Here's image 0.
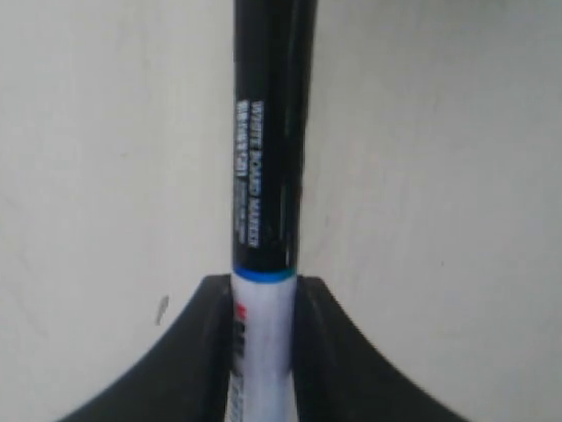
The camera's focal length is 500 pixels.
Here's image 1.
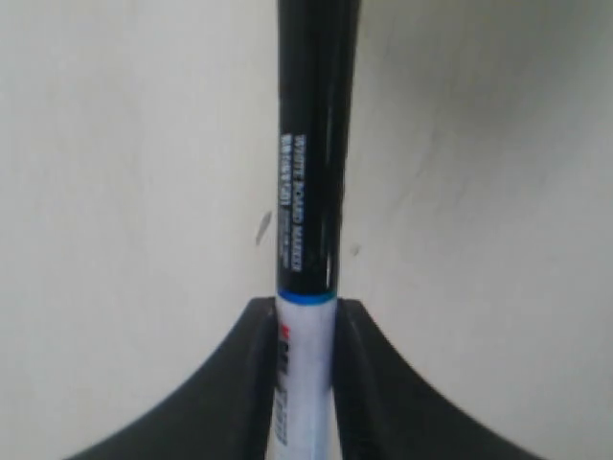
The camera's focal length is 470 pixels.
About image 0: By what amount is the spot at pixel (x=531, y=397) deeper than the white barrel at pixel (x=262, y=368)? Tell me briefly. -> Roughly 72 mm farther from the camera.
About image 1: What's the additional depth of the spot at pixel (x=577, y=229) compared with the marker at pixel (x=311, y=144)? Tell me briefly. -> 65 mm farther.
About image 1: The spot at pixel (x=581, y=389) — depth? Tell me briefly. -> Roughly 178 mm from the viewpoint.
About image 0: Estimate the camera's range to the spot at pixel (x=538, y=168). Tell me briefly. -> The depth is 137 mm.
